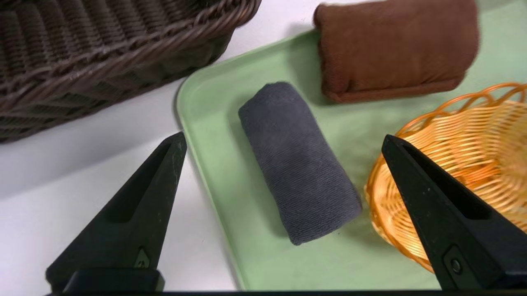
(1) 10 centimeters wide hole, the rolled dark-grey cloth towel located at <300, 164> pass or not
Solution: Yes
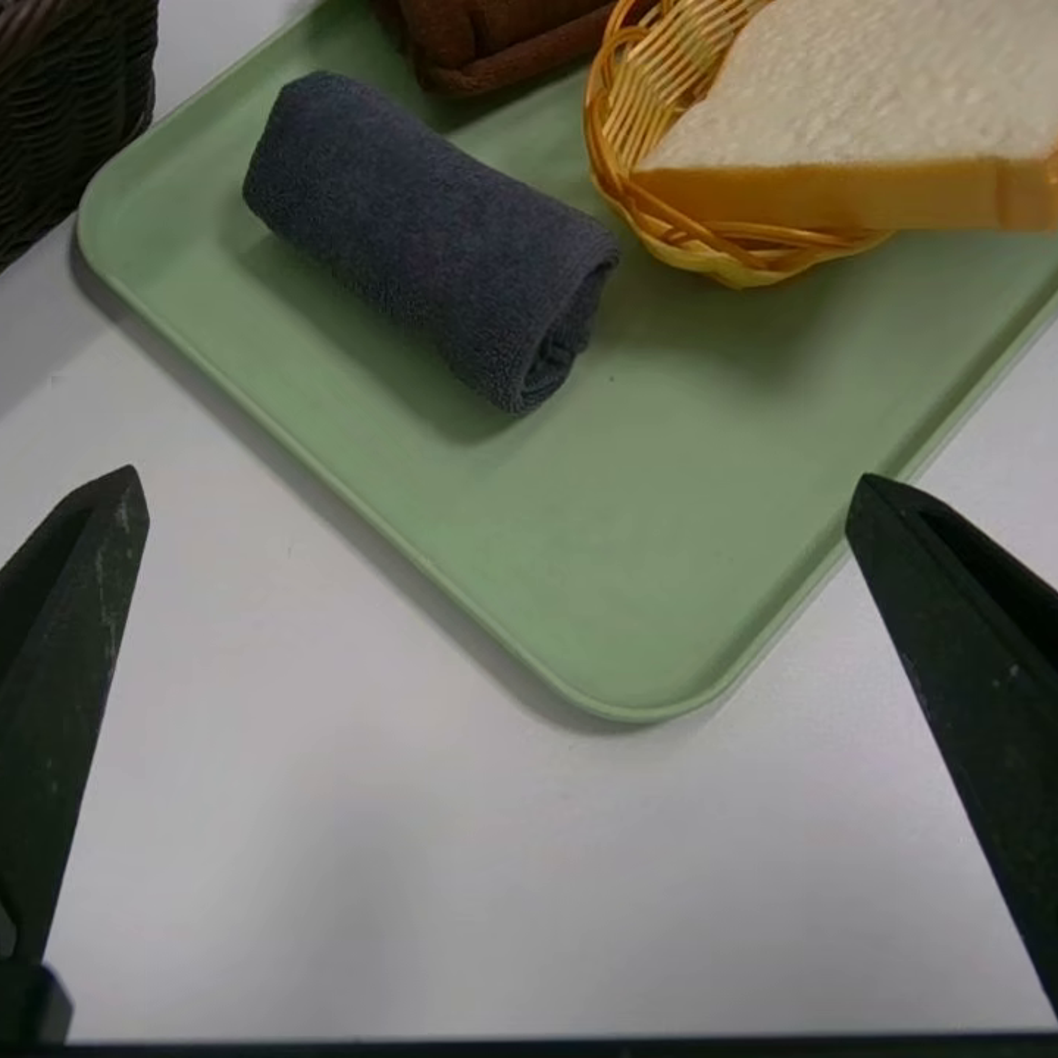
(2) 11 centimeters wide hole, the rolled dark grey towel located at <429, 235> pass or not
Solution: Yes
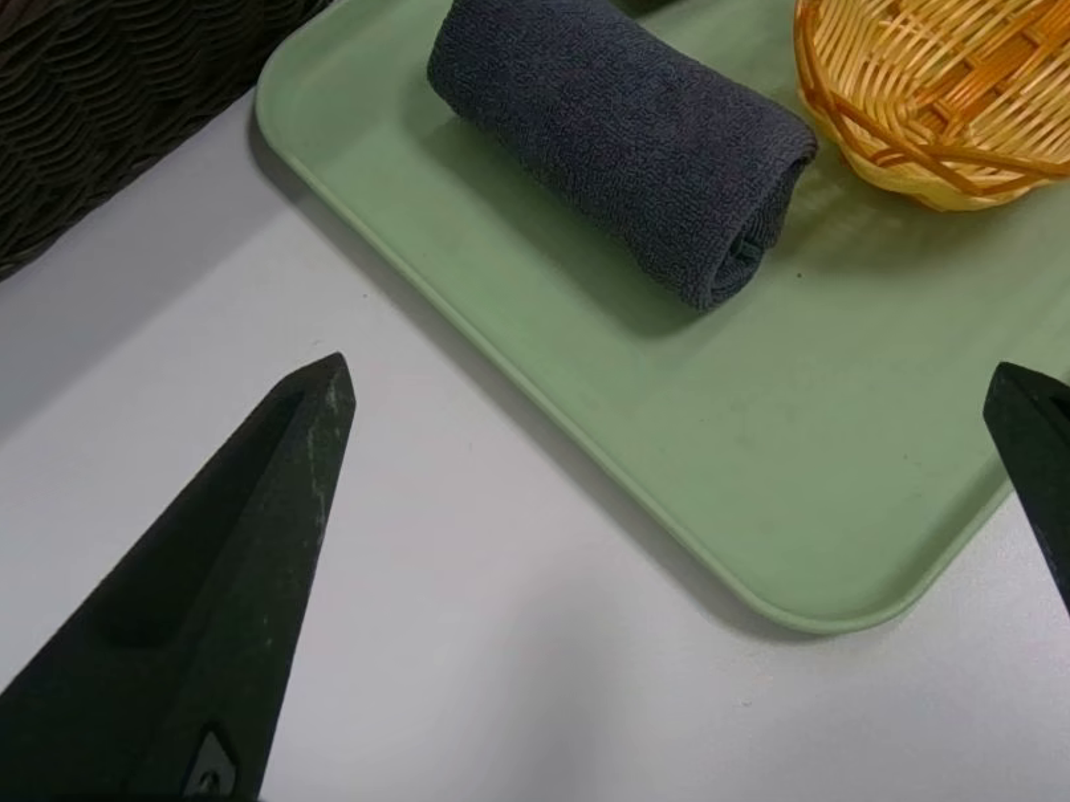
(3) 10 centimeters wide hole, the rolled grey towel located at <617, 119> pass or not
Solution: Yes
